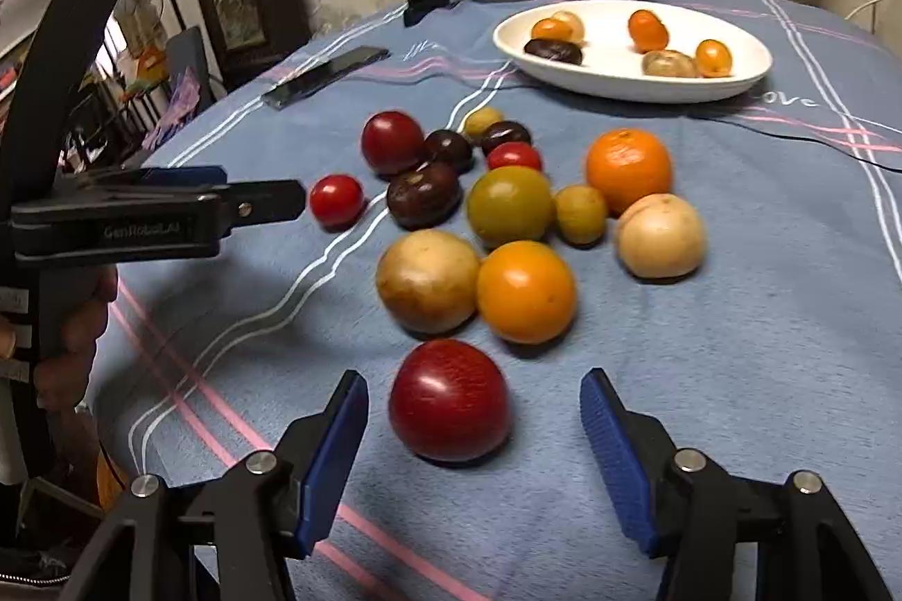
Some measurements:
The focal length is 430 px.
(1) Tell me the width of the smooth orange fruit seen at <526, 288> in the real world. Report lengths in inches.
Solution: 1.4
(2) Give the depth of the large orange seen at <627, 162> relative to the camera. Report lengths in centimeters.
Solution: 18.7
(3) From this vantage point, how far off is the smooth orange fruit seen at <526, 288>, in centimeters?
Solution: 14.5
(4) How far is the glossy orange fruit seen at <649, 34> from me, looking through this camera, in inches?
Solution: 12.7
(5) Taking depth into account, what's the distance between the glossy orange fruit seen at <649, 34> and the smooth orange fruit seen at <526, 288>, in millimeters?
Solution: 315
